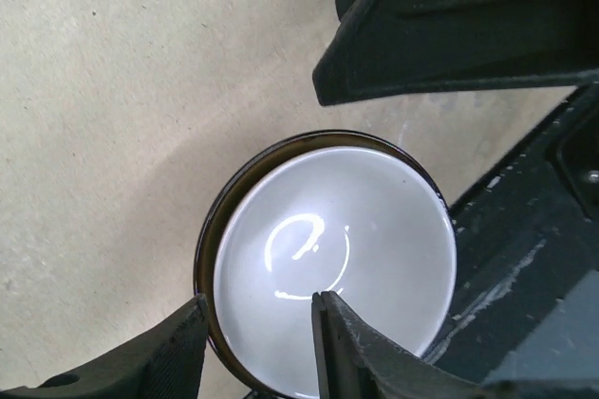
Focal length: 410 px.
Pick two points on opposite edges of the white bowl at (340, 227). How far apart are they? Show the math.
Actual size ≈ 11.3 cm
Opposite edges: (217, 319), (447, 214)
Size in pixels = √((447 - 217)² + (319 - 214)²) = 253 px
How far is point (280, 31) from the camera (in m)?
0.230
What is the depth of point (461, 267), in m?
0.281
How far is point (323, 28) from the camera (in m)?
0.236
